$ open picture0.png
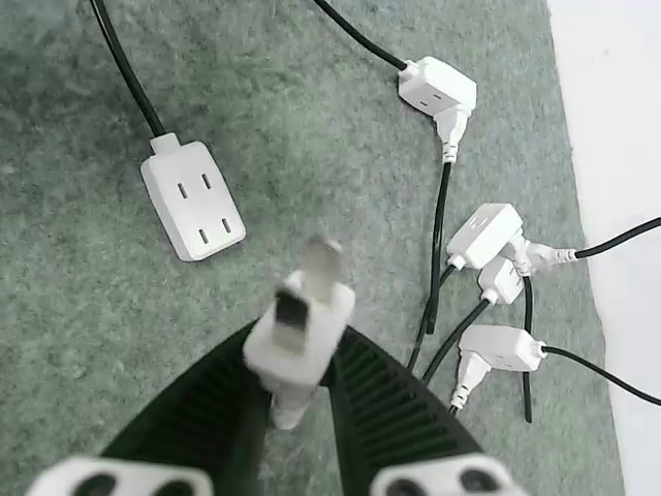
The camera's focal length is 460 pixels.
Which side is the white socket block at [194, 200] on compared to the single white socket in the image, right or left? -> left
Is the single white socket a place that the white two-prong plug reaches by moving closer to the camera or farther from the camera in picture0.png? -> farther
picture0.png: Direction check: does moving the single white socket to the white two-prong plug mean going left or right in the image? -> left
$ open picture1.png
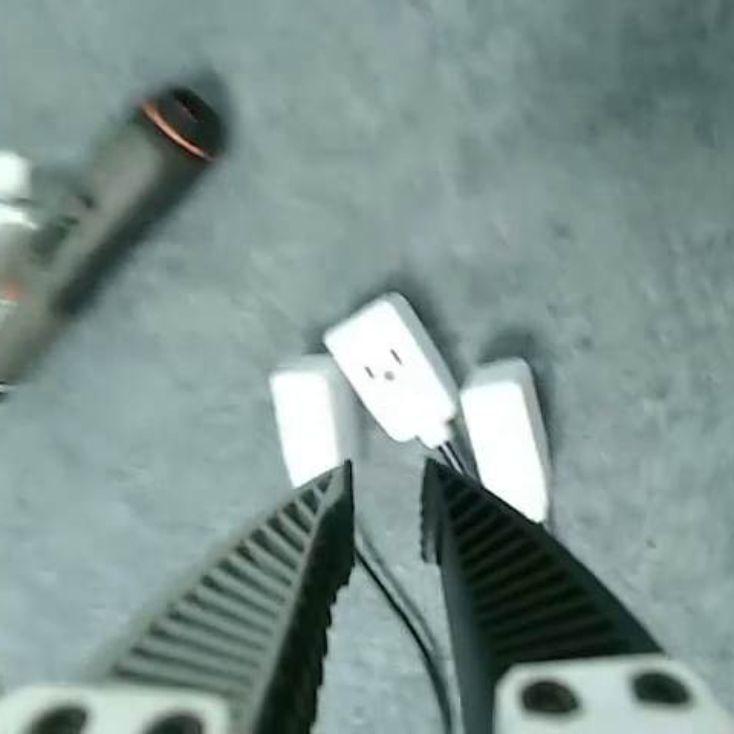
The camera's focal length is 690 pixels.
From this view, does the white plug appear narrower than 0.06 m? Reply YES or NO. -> YES
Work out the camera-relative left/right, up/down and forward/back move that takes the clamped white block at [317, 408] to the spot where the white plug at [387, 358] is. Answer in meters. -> right by 0.026 m, up by 0.018 m, back by 0.002 m
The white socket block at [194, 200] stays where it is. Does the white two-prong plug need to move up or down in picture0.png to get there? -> up
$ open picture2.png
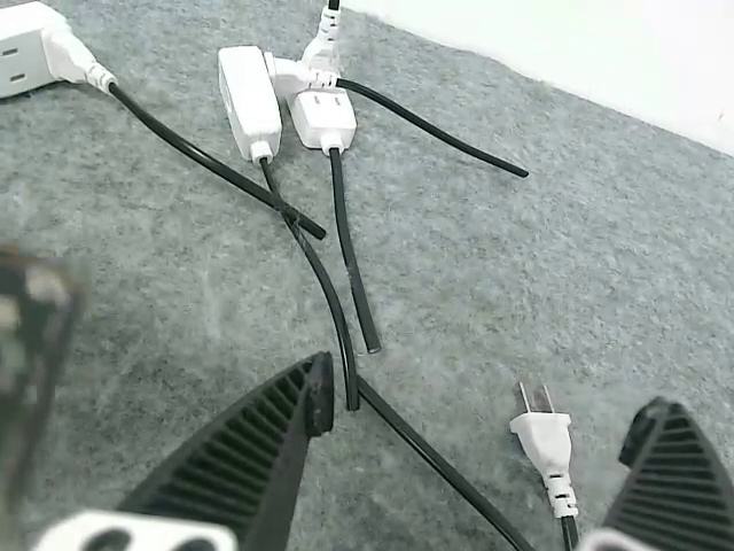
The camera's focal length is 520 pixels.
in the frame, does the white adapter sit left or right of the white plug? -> right
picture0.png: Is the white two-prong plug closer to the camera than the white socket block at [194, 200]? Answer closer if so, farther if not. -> closer
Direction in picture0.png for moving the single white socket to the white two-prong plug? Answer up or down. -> down
